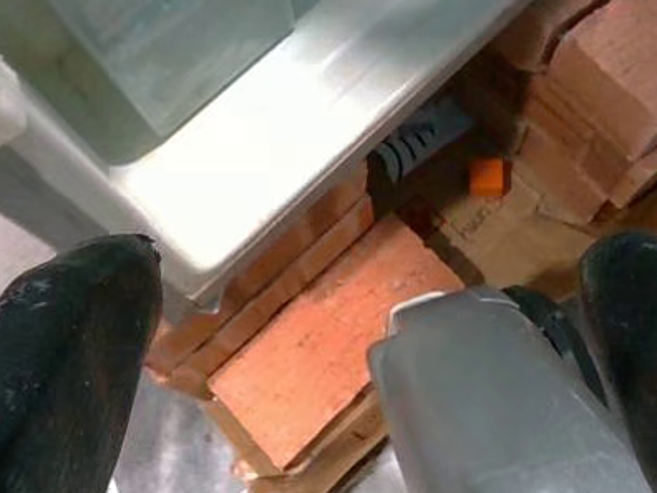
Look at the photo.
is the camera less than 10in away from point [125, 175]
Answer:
No.
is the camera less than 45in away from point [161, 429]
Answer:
Yes.
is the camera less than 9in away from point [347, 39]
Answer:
No.
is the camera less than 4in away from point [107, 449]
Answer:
Yes.
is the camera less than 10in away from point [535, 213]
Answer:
No.
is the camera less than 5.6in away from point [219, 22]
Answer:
No.
